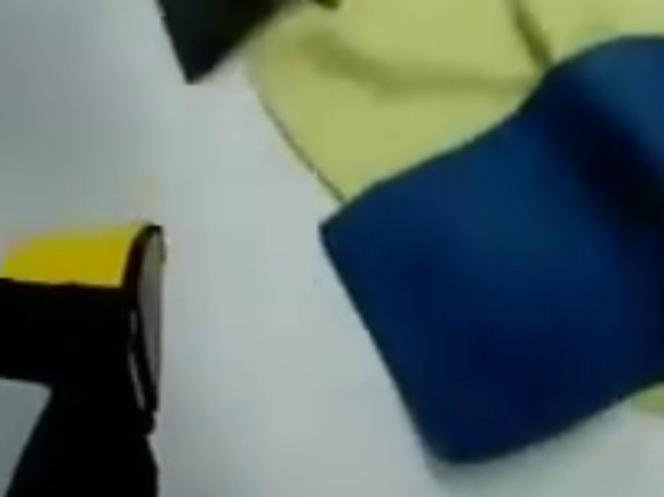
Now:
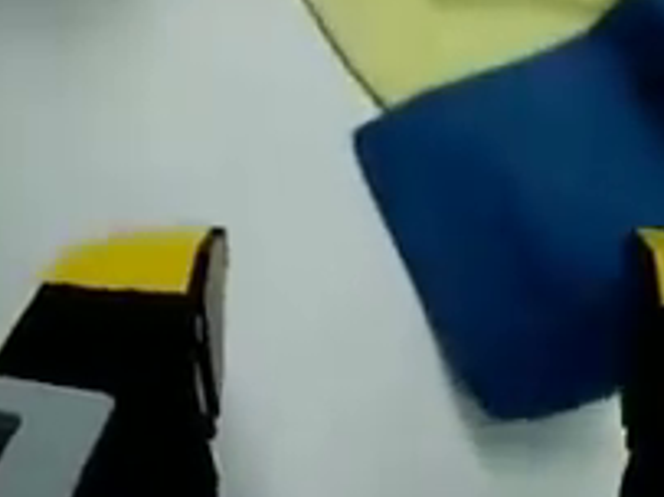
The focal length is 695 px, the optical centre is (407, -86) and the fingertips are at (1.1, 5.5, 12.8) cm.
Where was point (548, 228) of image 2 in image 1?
[495, 295]
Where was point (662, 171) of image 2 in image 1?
[590, 234]
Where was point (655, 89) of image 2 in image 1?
[582, 161]
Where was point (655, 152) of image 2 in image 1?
[583, 217]
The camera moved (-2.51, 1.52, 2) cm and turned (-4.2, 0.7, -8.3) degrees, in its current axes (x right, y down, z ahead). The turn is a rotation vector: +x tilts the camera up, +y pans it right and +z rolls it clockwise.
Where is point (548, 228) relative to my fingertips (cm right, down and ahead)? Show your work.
Same point in image 1: (495, 295)
Lens distortion: too large to triangulate
Estimated depth ≈ 13.6 cm
Right of the camera ≈ 3.0 cm
Down from the camera ≈ 6.7 cm
From the fingertips = (right, down, depth) − fingertips = (3.0, 6.7, 13.6) − (1.1, 5.5, 12.8) = (1.9, 1.2, 0.8) cm
Would closing now pinch that exact spot? maybe
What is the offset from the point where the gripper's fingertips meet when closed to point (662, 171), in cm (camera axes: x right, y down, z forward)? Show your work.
Same point in image 1: (590, 234)
Lens distortion: too large to triangulate
Estimated depth ≈ 13.9 cm
Right of the camera ≈ 5.6 cm
Down from the camera ≈ 5.7 cm
From the fingertips = (right, down, depth) − fingertips = (5.6, 5.7, 13.9) − (1.1, 5.5, 12.8) = (4.5, 0.2, 1.1) cm
Would closing now pinch that exact spot? maybe
